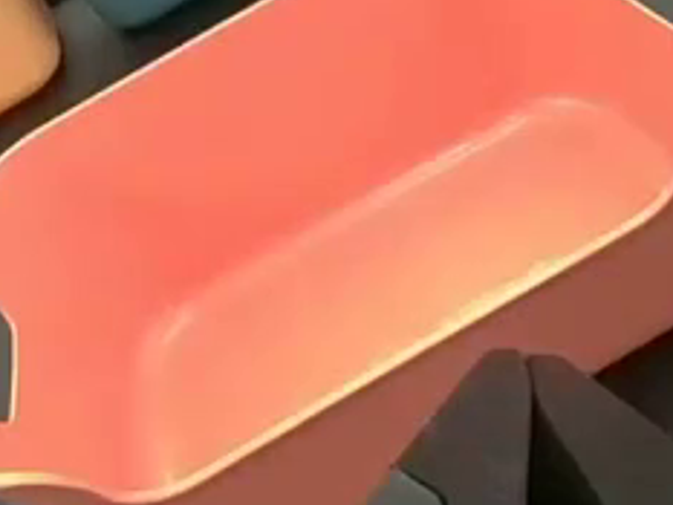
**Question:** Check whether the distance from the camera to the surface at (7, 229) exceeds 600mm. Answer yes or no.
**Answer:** No

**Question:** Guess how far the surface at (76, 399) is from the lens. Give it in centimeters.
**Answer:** Approximately 26.9cm

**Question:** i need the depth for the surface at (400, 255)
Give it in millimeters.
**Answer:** Approximately 302mm

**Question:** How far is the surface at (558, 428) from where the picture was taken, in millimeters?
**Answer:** Approximately 83mm

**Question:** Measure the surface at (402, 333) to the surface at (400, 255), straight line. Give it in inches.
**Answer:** Approximately 1.4in

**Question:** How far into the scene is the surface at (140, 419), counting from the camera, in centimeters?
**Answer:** Approximately 29.2cm

